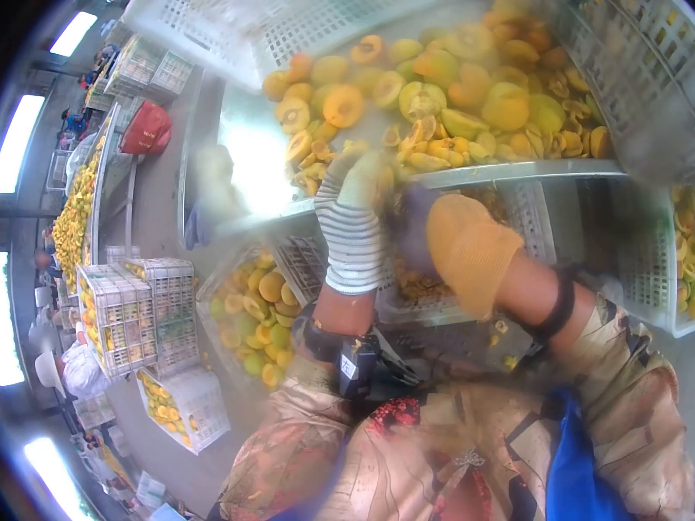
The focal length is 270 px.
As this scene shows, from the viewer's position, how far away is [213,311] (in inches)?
28.28

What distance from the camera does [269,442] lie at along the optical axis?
0.672ft

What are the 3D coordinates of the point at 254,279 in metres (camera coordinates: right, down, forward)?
(-0.232, 0.046, 0.633)

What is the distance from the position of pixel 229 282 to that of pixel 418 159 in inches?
23.04

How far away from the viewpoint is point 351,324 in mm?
258

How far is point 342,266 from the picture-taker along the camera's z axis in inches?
9.40

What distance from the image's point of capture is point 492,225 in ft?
0.649

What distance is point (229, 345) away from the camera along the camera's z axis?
0.712 metres

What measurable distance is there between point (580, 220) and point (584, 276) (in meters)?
0.500

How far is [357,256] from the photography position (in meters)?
0.233

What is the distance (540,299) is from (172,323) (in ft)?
4.071

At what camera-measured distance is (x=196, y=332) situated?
1.125 m

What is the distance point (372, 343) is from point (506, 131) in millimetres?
289

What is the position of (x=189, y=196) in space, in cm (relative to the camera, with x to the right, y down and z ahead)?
(-31.2, -12.5, 44.4)

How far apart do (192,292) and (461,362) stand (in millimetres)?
1141

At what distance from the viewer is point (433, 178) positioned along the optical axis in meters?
0.264

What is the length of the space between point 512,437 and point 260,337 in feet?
2.089

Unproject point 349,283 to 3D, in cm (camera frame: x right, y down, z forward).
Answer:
(0.2, 2.1, 24.3)
